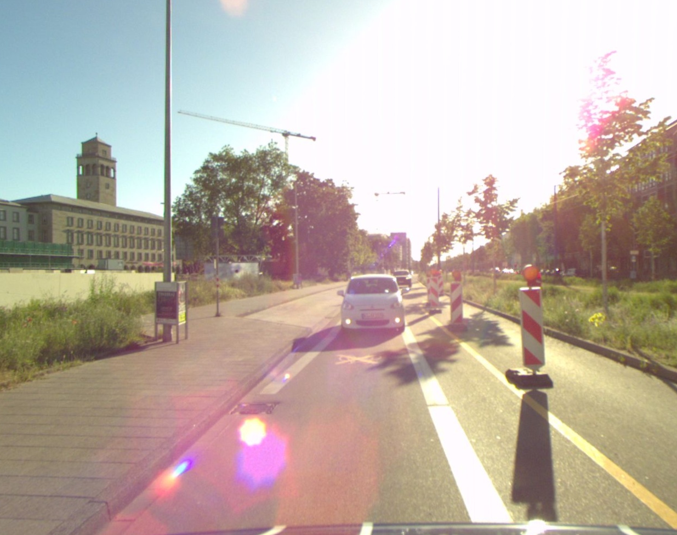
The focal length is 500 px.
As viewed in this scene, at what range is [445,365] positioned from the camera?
27.6 ft

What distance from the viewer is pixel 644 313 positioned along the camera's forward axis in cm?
1201

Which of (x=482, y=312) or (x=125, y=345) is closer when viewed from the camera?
(x=125, y=345)

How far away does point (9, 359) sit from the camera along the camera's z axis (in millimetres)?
7269

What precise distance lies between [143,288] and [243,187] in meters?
58.5

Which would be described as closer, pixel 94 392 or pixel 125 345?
pixel 94 392

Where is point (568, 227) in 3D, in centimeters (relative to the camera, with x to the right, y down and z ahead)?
(3454, -591, 7264)

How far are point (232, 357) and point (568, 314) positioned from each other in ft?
24.3

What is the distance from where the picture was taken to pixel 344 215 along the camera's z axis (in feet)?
217

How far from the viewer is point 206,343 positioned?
438 inches

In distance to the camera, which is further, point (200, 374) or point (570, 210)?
point (570, 210)

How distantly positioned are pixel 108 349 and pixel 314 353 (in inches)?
153

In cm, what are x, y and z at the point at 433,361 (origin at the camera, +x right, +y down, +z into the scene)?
(175, 170, 890)

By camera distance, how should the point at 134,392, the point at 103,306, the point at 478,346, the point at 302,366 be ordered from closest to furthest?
the point at 134,392 → the point at 302,366 → the point at 478,346 → the point at 103,306

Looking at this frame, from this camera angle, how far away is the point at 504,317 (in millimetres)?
15043

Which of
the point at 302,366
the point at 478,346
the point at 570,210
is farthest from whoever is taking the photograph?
the point at 570,210

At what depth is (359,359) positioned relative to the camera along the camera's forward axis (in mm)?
9554

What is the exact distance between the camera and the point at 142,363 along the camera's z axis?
29.4 feet

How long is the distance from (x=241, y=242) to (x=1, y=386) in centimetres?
7198

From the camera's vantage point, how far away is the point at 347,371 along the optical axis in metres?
8.29

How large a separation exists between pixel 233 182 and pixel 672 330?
71055 millimetres

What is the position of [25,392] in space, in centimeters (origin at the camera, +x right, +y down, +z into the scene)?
(-415, 167, 693)

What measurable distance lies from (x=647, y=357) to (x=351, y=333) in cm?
656
